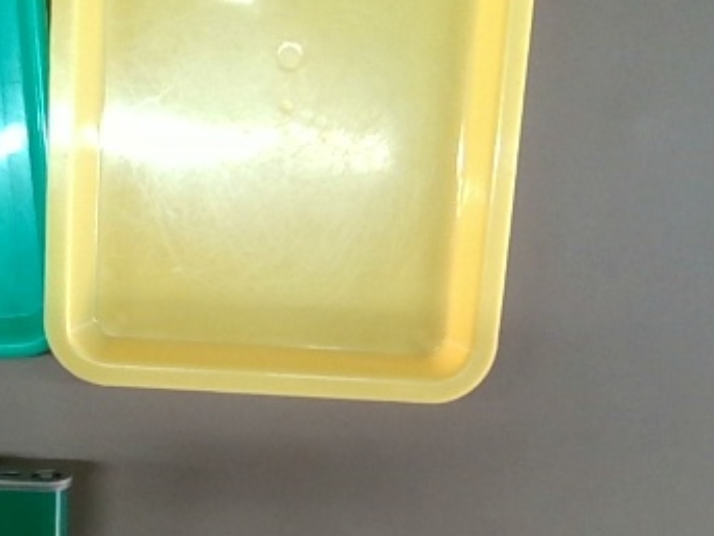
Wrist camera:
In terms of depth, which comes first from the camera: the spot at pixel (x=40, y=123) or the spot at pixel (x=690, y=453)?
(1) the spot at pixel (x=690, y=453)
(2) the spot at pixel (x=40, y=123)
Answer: (2) the spot at pixel (x=40, y=123)
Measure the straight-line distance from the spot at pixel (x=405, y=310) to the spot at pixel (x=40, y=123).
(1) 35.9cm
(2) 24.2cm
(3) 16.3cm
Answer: (2) 24.2cm
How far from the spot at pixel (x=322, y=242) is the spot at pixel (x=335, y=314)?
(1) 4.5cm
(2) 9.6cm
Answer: (1) 4.5cm
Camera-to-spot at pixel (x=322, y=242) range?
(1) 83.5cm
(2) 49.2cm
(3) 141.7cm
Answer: (2) 49.2cm
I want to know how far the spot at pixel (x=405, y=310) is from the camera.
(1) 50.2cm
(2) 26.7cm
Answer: (1) 50.2cm
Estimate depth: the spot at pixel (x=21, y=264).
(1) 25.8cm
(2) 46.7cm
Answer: (2) 46.7cm
